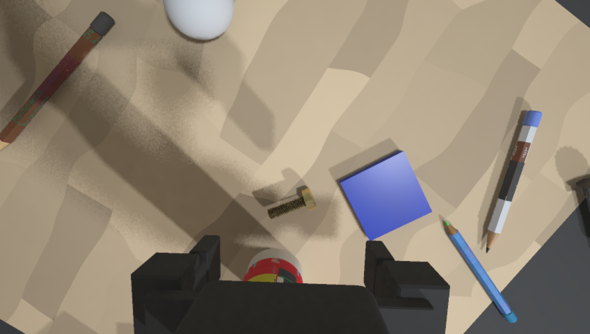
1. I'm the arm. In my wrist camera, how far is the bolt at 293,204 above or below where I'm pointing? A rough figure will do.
Moving 2 cm up aligns it.
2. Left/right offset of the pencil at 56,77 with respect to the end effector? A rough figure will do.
Estimate: 16 cm to the left.
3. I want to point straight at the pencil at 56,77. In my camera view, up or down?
Up.
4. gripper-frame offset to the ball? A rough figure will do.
Looks like 5 cm to the left, 13 cm up and 2 cm forward.
